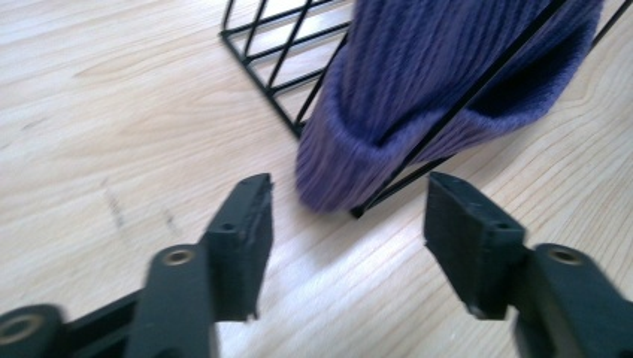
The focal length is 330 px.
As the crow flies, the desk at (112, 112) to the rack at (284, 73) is 106 mm.
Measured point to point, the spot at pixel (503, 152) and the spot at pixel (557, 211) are 45 mm apart.
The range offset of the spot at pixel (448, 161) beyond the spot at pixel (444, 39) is 87 mm.
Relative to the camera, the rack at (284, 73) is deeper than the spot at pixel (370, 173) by 85 mm.
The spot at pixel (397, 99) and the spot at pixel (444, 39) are 24 mm apart.
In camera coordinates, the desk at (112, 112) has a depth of 188 mm.
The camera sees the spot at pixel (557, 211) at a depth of 188 mm.
